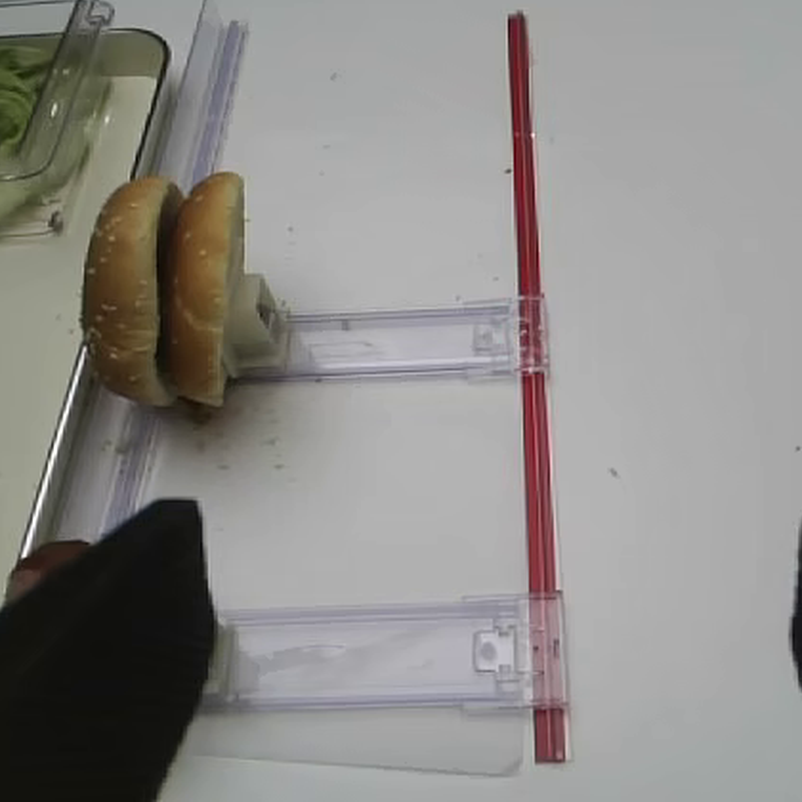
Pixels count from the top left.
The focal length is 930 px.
Query: How far am I from the red strip located at (543, 554), measured at the fingertips? A rough figure will do.
Result: ~24 cm.
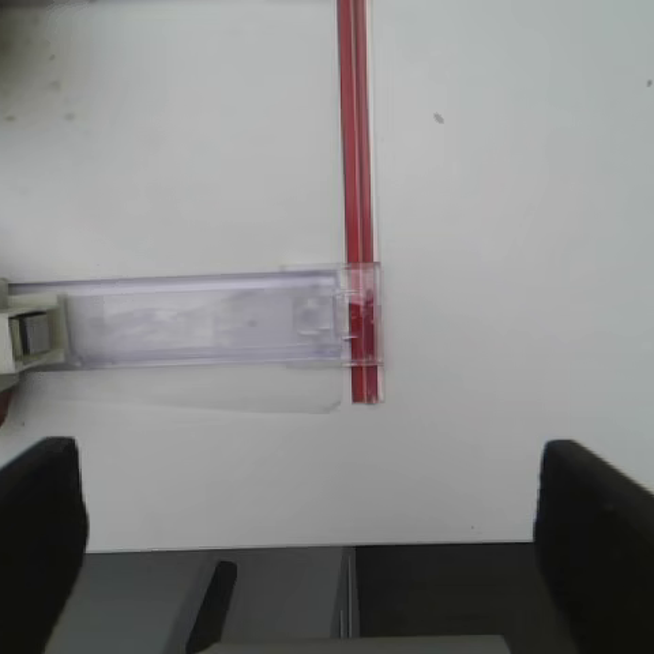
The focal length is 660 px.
Query: How far am I from the red strip located at (357, 225), measured at the fingertips? A rough figure will do.
Result: ~14 cm.
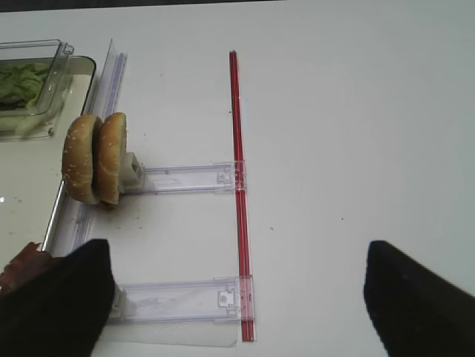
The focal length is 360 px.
Query: How far am I from the red strip located at (245, 269), measured at the fingertips? A rough figure will do.
Result: ~23 cm.
